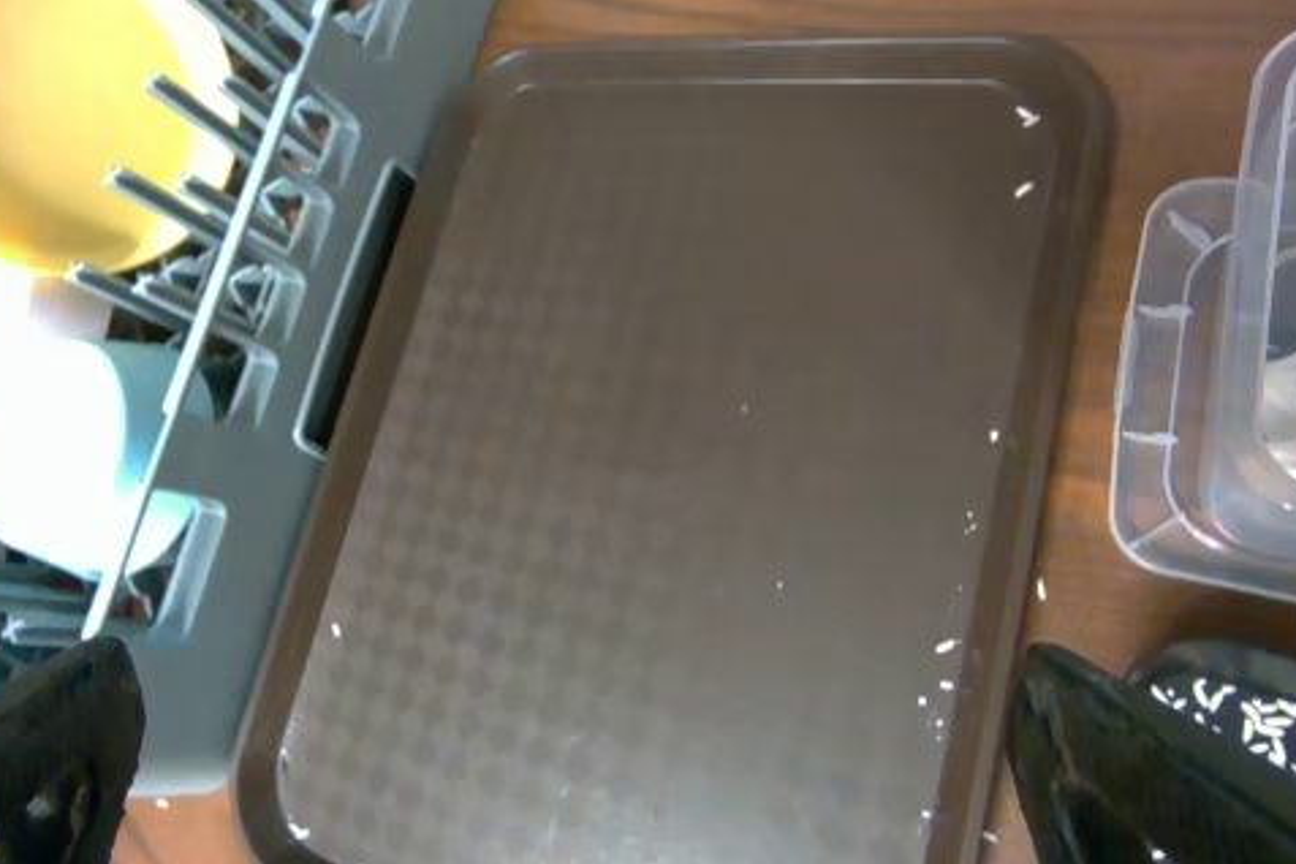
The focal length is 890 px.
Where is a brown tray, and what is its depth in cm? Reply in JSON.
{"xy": [683, 490], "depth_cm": 35.9}
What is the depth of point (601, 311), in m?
0.398
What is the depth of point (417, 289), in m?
0.442
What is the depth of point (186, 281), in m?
0.502
